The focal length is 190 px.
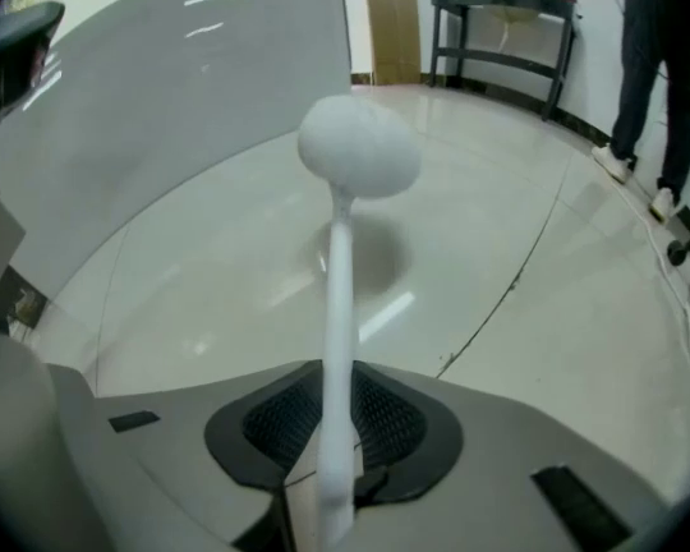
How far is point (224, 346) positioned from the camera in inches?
6.70

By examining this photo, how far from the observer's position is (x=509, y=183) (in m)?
0.267

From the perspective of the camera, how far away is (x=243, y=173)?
0.380 m

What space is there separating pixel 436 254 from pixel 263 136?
2.003 ft

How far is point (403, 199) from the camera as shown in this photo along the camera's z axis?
0.850 feet

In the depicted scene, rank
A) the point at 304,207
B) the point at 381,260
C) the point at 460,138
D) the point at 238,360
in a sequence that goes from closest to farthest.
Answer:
the point at 238,360 → the point at 381,260 → the point at 304,207 → the point at 460,138

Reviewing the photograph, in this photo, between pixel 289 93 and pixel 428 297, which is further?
pixel 289 93

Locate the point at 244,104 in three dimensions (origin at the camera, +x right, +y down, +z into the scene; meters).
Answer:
(-0.288, -0.487, 0.392)

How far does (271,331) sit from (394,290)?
0.125 metres

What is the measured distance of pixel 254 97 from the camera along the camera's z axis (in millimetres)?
394

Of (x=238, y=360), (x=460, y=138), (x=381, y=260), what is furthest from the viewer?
(x=460, y=138)

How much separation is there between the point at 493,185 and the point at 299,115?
59.7 cm

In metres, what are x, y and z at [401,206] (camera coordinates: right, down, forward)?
(0.079, -0.096, 0.251)

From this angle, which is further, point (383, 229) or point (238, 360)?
point (383, 229)

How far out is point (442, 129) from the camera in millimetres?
425

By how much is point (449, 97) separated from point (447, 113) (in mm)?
538

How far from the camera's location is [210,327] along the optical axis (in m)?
0.182

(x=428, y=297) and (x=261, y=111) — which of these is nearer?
(x=428, y=297)

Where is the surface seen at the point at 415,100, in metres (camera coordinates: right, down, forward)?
(0.359, -0.876, 0.716)

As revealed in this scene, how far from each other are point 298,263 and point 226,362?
0.128m

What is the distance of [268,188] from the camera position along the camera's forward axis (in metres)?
0.319

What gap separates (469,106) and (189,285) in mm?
1254

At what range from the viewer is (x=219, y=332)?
178 millimetres
